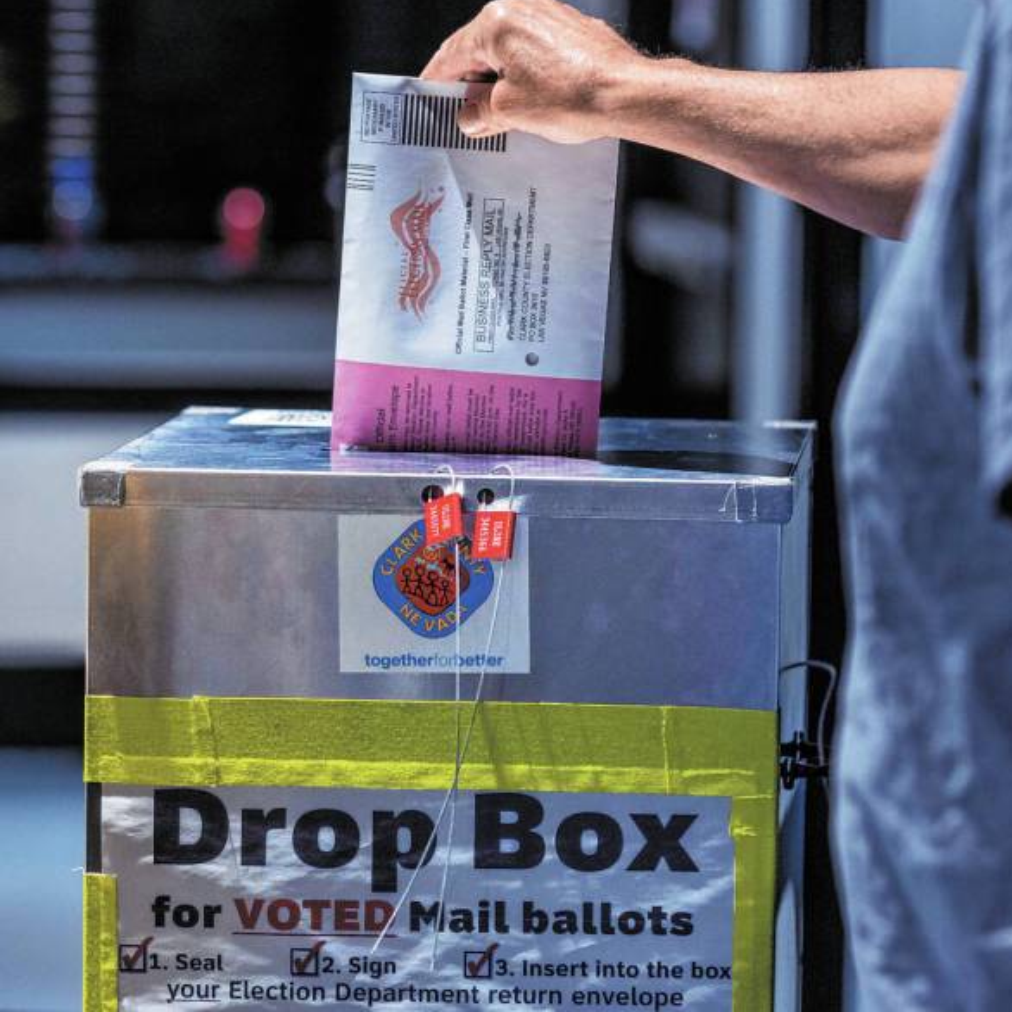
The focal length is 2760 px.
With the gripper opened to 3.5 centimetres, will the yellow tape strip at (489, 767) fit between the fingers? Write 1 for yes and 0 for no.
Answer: 0
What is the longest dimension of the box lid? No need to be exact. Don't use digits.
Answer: forty-five centimetres
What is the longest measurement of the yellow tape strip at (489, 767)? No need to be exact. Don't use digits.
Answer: forty-two centimetres
